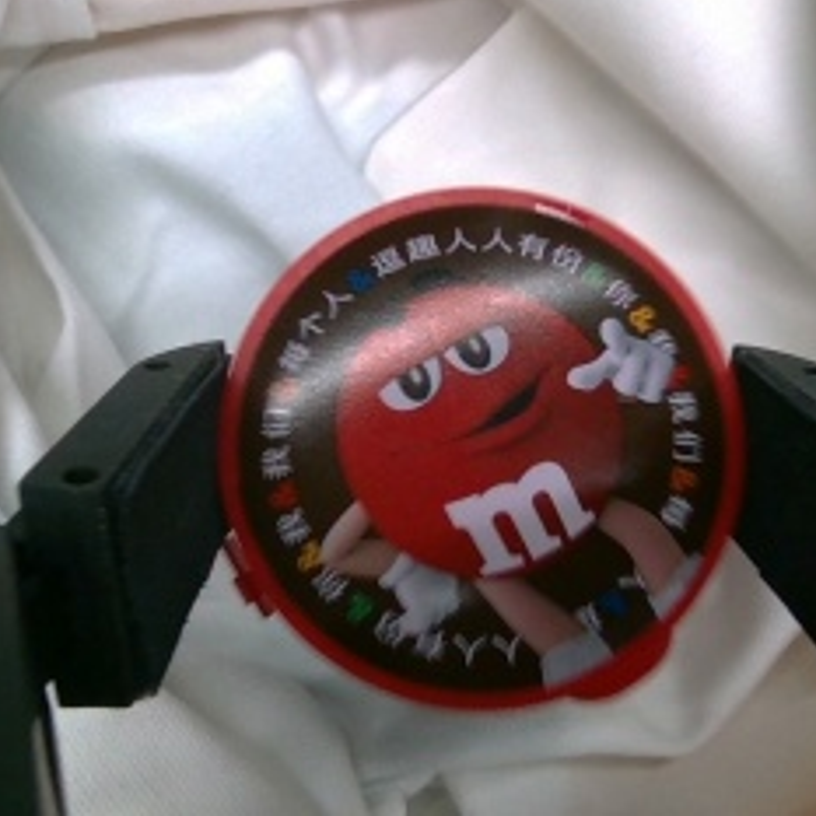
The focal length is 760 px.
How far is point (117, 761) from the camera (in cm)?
10.7
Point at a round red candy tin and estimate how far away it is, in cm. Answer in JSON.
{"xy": [481, 425], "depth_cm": 8.8}
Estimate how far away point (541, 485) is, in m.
0.088
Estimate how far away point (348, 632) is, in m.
0.088
